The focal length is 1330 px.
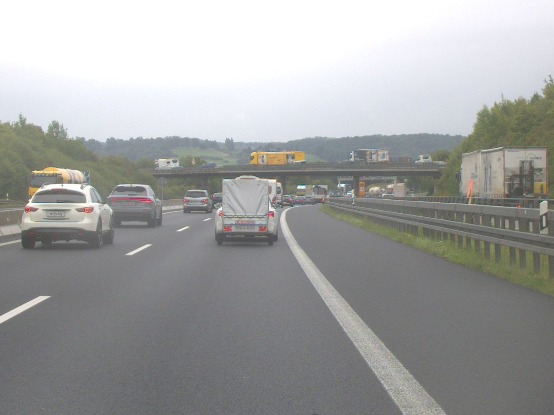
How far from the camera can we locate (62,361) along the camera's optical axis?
11749 mm

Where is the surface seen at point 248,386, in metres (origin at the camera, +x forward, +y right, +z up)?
(10.19, -0.22, -1.36)

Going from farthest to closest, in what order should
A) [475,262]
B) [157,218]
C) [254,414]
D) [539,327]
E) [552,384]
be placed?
[157,218] → [475,262] → [539,327] → [552,384] → [254,414]

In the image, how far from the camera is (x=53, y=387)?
10011 mm

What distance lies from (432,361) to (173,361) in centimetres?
228

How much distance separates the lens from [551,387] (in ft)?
33.5

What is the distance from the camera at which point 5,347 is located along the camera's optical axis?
12.5m

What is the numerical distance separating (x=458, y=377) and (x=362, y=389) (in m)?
1.06

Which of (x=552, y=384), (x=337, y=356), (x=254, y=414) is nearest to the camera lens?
(x=254, y=414)

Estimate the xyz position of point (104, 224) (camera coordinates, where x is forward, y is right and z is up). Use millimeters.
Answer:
(32635, -4237, -422)

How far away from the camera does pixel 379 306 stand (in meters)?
17.0

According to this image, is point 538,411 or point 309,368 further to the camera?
point 309,368

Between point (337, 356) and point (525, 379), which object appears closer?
point (525, 379)

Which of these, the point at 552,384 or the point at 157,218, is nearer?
the point at 552,384

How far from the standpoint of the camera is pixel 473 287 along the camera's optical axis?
20.7 m

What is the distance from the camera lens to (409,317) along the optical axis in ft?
52.9

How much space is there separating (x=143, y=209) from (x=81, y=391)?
41774 mm

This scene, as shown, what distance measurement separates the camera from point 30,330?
14049 mm

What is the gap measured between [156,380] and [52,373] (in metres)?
0.92

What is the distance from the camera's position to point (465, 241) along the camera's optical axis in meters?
35.1

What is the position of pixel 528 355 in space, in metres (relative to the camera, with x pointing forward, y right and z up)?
(12.29, 2.31, -1.35)

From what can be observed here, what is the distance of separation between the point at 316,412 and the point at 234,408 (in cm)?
57

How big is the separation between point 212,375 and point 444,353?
271 centimetres
